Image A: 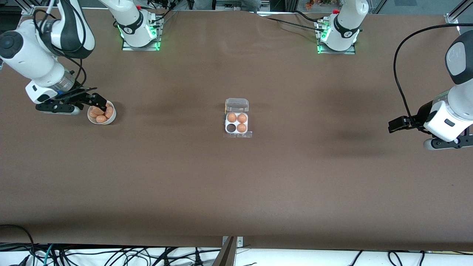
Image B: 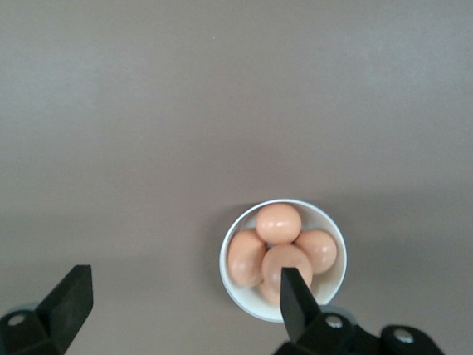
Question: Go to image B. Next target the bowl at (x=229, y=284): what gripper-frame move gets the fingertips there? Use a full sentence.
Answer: Expressed in the hand's own frame, the displacement to the bowl at (x=229, y=284) is 3.1 centimeters right, 7.8 centimeters down and 13.4 centimeters forward.

